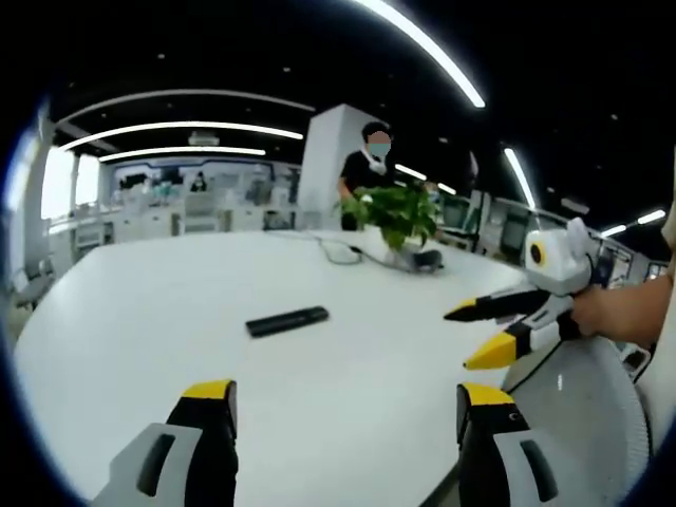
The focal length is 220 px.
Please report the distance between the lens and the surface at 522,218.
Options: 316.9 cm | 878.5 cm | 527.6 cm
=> 316.9 cm
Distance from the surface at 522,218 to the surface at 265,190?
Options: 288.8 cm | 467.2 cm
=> 467.2 cm
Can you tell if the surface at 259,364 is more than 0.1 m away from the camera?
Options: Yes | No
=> Yes
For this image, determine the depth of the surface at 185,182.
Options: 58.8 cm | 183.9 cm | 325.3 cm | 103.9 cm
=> 325.3 cm
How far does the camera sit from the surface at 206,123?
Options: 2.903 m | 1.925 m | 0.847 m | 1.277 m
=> 2.903 m
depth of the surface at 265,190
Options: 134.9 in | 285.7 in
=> 134.9 in
